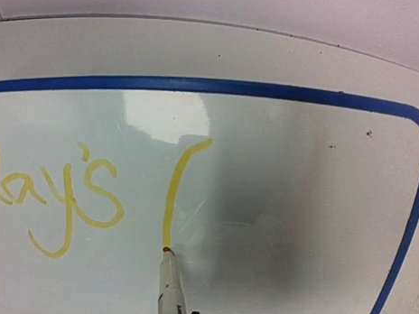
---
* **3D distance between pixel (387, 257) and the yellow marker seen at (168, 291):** 4.3 inches
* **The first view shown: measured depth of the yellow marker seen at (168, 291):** 4.2 inches
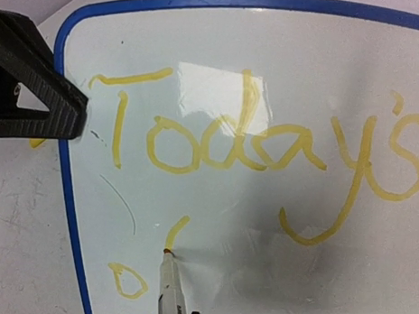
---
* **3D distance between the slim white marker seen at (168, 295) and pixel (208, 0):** 4.2 inches
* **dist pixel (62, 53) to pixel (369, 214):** 5.8 inches
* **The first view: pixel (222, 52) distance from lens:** 18.5 inches
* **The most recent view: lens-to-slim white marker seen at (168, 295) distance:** 4.0 inches
